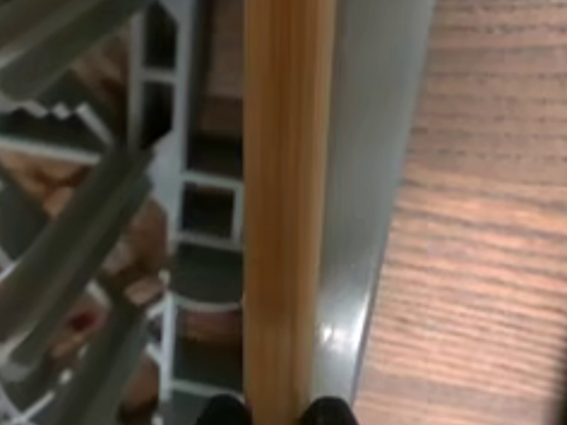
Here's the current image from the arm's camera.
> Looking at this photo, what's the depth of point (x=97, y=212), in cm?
around 17.1 centimetres
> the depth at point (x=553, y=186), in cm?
around 20.8 centimetres
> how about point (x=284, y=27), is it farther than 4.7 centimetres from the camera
yes
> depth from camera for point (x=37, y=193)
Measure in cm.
around 21.7 centimetres
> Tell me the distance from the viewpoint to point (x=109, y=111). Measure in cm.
around 20.1 centimetres
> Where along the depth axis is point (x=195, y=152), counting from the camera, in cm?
around 20.1 centimetres
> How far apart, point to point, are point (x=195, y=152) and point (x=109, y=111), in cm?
around 2.5 centimetres
